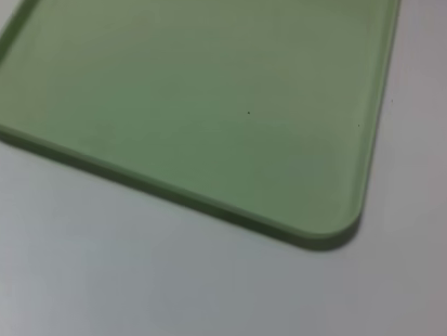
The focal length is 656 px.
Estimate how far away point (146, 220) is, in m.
0.398
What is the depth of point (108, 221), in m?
0.394
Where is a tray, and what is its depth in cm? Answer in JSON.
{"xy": [216, 77], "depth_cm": 45.9}
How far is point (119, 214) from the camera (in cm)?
39.8
